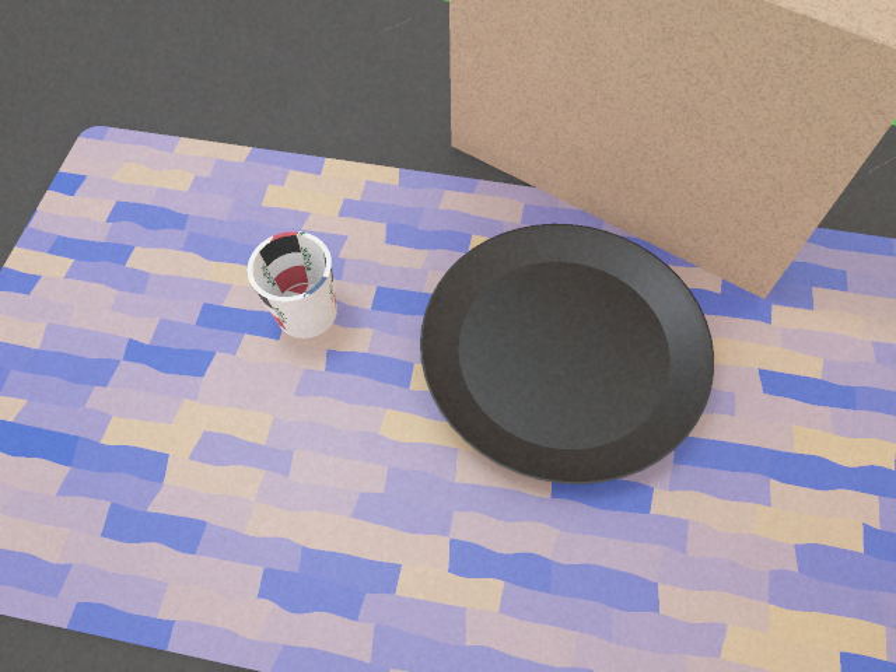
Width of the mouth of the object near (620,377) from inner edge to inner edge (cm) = 16.7
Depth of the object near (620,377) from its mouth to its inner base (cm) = 1.0
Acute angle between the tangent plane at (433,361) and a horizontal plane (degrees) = 27
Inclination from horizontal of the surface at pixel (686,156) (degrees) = 90
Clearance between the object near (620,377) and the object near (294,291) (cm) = 5.4
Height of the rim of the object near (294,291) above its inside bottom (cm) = 4.5
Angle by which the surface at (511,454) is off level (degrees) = 25
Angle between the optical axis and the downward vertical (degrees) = 28
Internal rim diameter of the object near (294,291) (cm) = 4.1
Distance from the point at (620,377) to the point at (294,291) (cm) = 20.3
